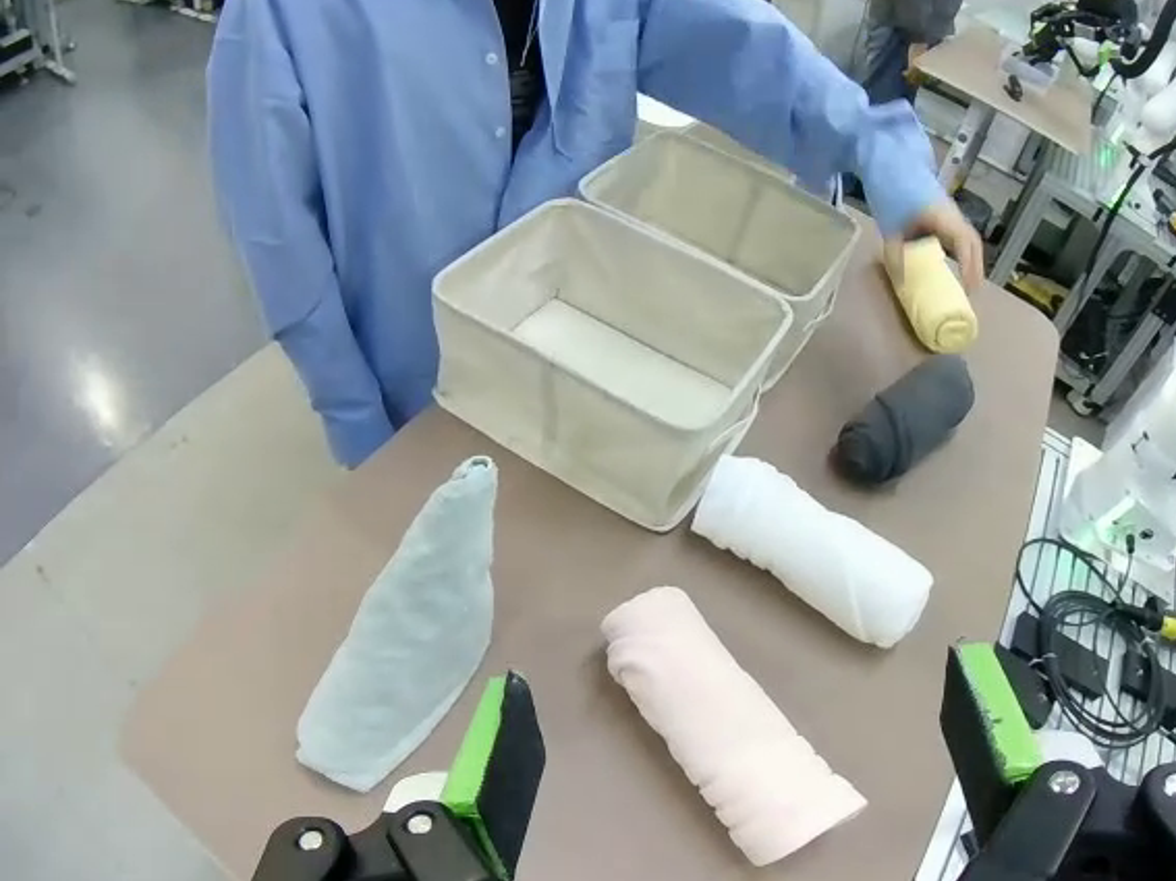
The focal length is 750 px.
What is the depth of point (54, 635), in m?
1.219
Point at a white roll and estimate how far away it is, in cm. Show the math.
Pixel: (832, 562)
Endpoints: (707, 484), (917, 618)
Size in the image = sqrt((917 - 707)**2 + (618 - 484)**2) = 249 px
True size ~ 21.1 cm
Depth = focal length * true size / size in the image = 750 * 21.1 / 249 = 63.6 cm
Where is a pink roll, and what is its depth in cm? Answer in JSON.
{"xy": [772, 790], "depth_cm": 47.4}
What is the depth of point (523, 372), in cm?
61.2
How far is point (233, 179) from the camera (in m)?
0.553
